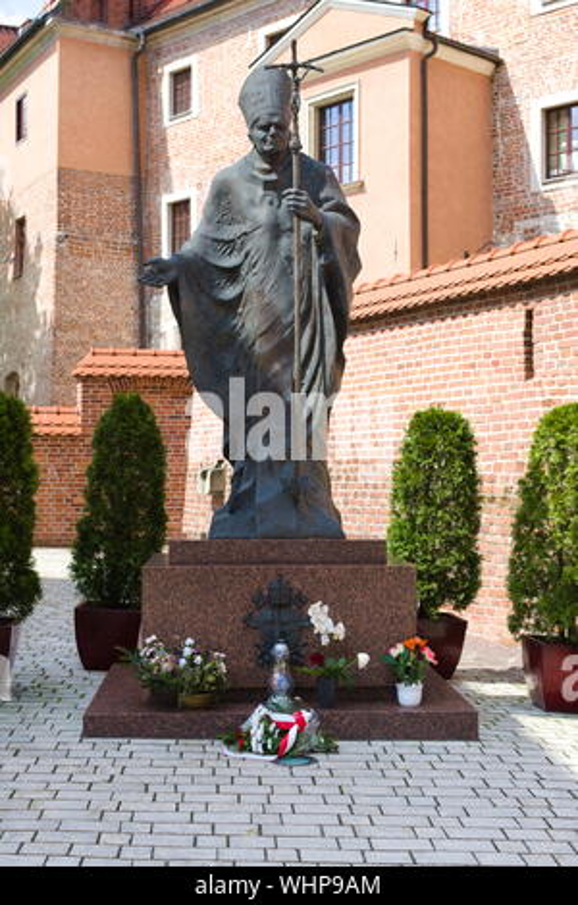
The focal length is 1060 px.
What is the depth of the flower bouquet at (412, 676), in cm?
557.4
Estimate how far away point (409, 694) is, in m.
5.578
